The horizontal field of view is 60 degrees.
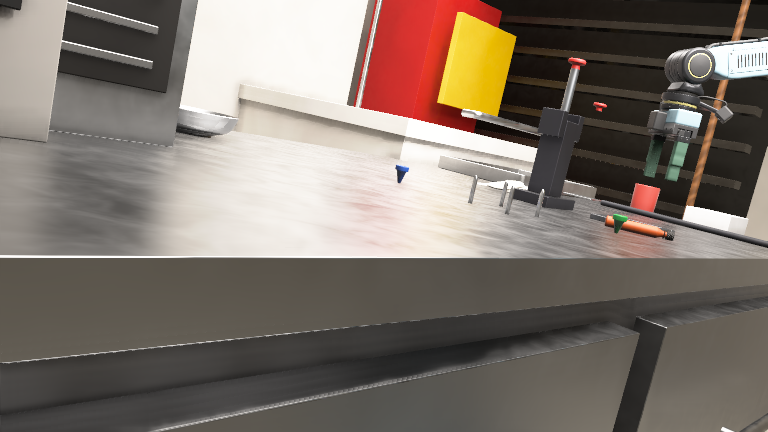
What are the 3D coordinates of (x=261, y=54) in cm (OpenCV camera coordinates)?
(-52.6, -69.3, 284.2)

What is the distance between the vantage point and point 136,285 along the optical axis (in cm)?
39.2

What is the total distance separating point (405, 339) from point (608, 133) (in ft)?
12.09

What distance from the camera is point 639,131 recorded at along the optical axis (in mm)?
3519

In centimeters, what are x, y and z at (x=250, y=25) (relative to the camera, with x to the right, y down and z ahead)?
(-55.9, -79.7, 277.0)

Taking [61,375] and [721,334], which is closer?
[61,375]

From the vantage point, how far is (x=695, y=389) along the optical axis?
1183 millimetres

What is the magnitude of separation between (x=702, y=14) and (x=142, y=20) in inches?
139.54

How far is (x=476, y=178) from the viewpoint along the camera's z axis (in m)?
1.18

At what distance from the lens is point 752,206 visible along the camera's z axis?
3.45 meters

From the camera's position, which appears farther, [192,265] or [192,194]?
[192,194]

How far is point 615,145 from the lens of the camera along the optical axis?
3.97m

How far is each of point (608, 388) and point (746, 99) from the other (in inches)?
125.07

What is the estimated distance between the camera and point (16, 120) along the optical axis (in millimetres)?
745

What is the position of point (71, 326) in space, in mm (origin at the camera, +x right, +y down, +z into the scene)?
(-175, 62, 370)

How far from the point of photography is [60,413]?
1.281 feet

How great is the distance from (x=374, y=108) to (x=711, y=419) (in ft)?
9.63

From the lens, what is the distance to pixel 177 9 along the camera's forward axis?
970mm

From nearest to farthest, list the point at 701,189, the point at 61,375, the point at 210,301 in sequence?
the point at 61,375, the point at 210,301, the point at 701,189

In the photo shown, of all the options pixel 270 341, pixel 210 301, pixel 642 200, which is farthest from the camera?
pixel 642 200

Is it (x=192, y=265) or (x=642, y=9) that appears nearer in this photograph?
(x=192, y=265)

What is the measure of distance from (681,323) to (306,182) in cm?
62.8

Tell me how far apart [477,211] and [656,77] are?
3.19 metres
